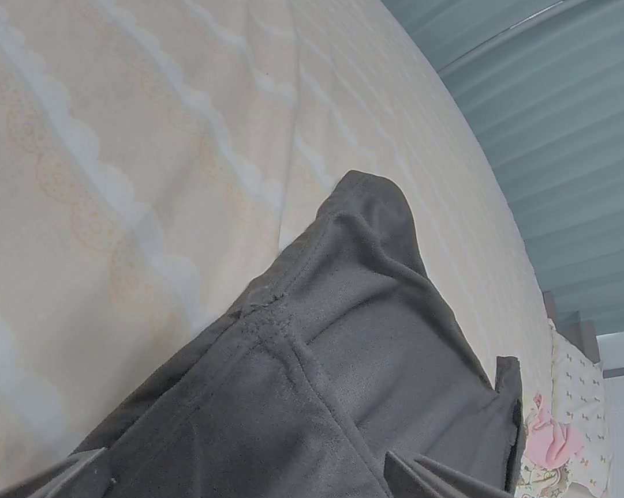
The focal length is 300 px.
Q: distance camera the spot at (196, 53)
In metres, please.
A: around 0.185 metres
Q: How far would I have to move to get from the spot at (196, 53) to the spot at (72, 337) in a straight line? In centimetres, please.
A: around 19.9 centimetres
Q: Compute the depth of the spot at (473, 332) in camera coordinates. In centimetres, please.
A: around 37.7 centimetres
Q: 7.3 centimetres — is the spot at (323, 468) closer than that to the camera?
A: no
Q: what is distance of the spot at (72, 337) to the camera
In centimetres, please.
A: around 8.2 centimetres
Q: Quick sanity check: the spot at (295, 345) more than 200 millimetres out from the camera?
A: no
